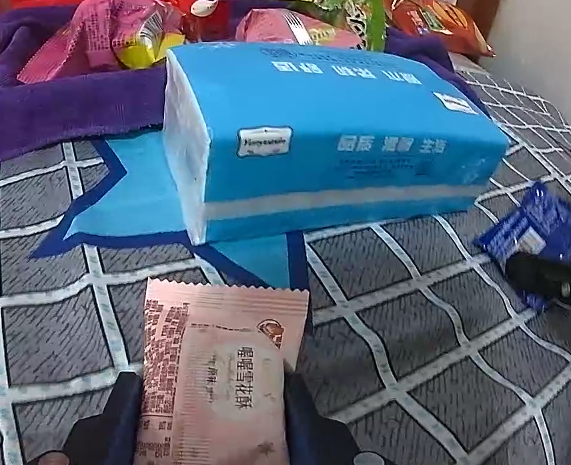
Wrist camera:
1. From this vantage point, how far off is the flat pale-pink foil snack packet at pixel (217, 405)?
about 10.1 cm
2. Checking: how far is the flat pale-pink foil snack packet at pixel (217, 405) from the surface at (137, 449)?
about 2.5 cm
3. Quick sanity check: the surface at (385, 422) more than 4.9 cm out from the camera? True or false?
true
